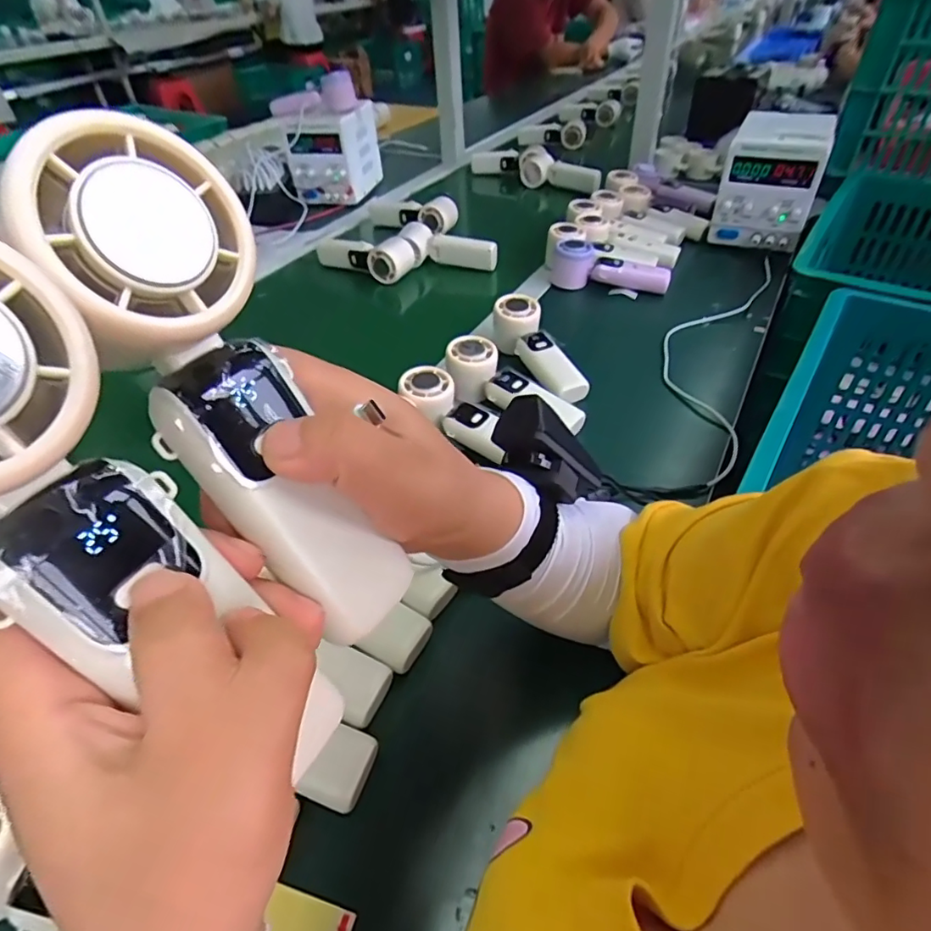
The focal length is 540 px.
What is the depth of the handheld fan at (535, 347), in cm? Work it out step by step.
Endpoints: (503, 295), (571, 403)
Actual span: about 14.9 cm
Apparent span = sqrt((571 - 503)^2 + (403 - 295)^2) = 128 px
Depth = focal length * actual span / apparent span = 540 * 14.9 / 128 = 62.9 cm
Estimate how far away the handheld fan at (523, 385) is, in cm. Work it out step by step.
Endpoints: (484, 387), (585, 422)
Actual span: about 11.6 cm
Apparent span = sqrt((585 - 484)^2 + (422 - 387)^2) = 107 px
Depth = focal length * actual span / apparent span = 540 * 11.6 / 107 = 58.5 cm
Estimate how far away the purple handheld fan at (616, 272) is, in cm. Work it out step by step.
Endpoints: (551, 265), (670, 271)
Actual span: about 17.5 cm
Apparent span = sqrt((670 - 551)^2 + (271 - 265)^2) = 119 px
Depth = focal length * actual span / apparent span = 540 * 17.5 / 119 = 79.4 cm
